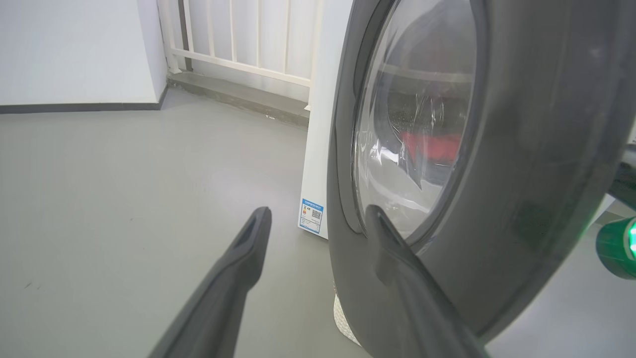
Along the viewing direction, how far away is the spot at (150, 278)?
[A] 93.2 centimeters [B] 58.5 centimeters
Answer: [B]
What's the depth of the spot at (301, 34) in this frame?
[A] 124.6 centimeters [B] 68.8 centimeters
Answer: [A]
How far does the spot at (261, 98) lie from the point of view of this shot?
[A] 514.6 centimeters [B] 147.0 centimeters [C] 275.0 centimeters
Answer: [B]
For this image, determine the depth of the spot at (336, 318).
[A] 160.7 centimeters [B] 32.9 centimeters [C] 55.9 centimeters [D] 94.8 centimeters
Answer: [C]
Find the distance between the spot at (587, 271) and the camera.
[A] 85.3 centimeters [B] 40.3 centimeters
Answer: [A]
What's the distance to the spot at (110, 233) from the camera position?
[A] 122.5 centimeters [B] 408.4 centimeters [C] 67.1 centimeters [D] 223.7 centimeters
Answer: [C]
